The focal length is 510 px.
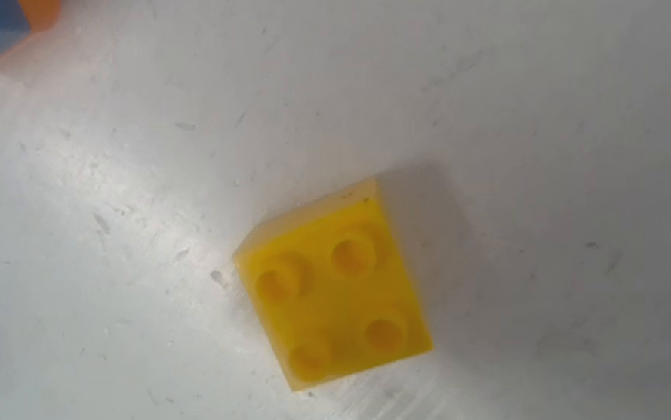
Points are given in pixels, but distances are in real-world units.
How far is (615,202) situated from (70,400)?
137 mm

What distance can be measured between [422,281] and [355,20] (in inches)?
2.09

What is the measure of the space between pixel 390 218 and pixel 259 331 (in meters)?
0.040

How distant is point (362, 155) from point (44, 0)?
2.91 inches

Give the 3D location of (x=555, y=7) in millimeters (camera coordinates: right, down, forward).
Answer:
(38, -34, 102)

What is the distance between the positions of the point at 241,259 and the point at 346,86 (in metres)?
0.039

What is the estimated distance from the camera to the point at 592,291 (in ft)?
0.379

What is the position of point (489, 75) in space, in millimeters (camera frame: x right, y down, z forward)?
(28, -24, 105)

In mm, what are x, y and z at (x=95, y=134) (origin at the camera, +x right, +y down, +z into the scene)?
(-56, -16, 110)

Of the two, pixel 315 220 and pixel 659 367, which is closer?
pixel 315 220

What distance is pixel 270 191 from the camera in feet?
0.368

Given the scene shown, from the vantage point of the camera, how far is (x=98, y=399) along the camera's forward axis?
0.130m

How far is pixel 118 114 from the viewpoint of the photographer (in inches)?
4.28

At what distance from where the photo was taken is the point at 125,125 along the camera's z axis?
109 millimetres

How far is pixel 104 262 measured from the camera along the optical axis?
4.67 inches

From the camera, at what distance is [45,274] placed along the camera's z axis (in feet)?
0.395

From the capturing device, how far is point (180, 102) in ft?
0.353

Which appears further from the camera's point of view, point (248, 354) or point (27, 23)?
point (248, 354)

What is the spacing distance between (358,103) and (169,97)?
4.1 centimetres

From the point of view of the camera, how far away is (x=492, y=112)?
10.7 centimetres
